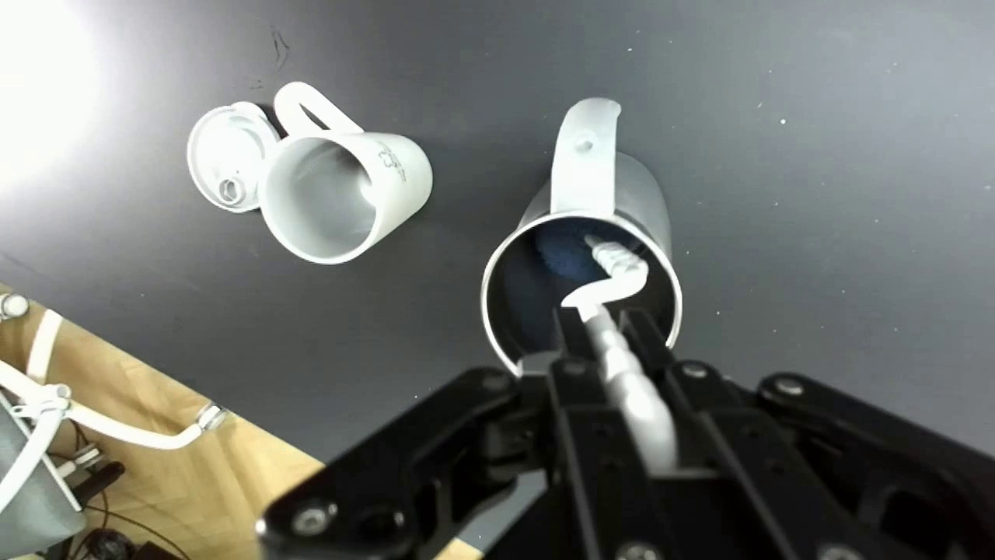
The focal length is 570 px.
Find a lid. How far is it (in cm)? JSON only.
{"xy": [233, 141], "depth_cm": 48.9}
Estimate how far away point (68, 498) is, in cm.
118.5
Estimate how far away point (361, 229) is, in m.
0.440
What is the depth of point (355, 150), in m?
0.350
